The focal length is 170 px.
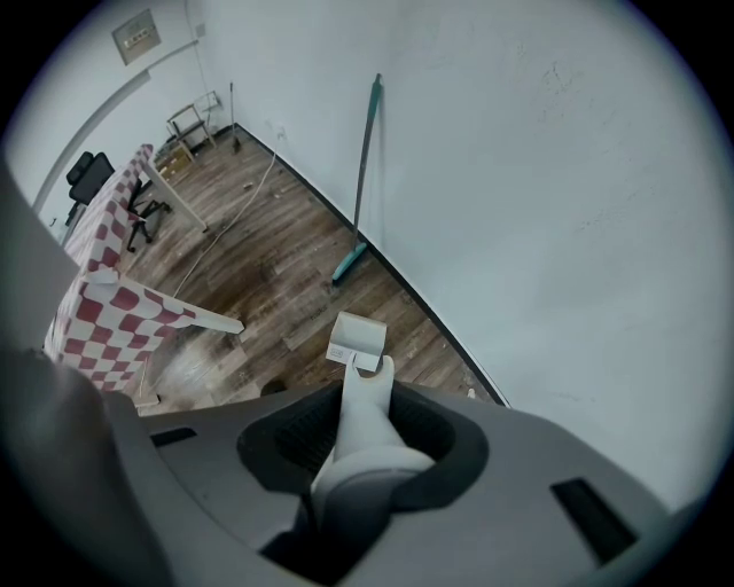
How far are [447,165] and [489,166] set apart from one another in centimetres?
10.1

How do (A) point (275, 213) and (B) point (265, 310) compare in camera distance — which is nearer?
(B) point (265, 310)

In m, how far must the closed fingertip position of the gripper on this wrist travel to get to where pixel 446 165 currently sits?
0.467

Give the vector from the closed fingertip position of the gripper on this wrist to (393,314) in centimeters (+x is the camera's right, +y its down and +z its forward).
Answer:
(14.6, 3.2, 75.8)

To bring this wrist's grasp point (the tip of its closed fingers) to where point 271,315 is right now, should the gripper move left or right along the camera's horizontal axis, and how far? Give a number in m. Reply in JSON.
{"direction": "left", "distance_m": 0.485}

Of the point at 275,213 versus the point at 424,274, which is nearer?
the point at 424,274

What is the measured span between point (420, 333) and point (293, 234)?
921 millimetres

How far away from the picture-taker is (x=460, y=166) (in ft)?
0.993

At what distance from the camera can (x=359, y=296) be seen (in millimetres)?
883

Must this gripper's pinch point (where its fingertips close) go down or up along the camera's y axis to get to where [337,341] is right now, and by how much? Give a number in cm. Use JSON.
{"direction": "down", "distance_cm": 15.3}

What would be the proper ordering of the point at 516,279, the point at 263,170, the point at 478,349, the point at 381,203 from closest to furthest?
the point at 516,279, the point at 381,203, the point at 478,349, the point at 263,170

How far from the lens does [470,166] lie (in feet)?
0.934

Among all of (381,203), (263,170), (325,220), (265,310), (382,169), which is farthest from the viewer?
(263,170)

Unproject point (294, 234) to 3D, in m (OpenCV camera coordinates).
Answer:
(-0.438, -0.386, 0.972)

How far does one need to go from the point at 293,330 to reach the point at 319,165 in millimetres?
871

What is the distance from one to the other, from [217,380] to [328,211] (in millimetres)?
1188

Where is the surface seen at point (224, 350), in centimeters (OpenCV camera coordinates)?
(-76.5, 28.1, 75.9)

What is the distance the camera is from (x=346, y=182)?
0.701 metres

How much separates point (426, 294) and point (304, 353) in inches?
25.20

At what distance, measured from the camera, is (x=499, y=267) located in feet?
1.266

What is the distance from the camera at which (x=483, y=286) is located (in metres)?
0.470

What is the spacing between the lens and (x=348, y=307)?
33.98 inches

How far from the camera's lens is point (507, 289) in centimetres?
40.0

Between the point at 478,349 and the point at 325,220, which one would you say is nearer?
the point at 478,349

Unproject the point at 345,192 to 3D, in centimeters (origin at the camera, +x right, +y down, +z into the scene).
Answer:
(-10.0, -51.5, 76.2)

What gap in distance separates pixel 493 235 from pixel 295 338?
0.872m

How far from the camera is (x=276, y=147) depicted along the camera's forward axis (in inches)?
39.94
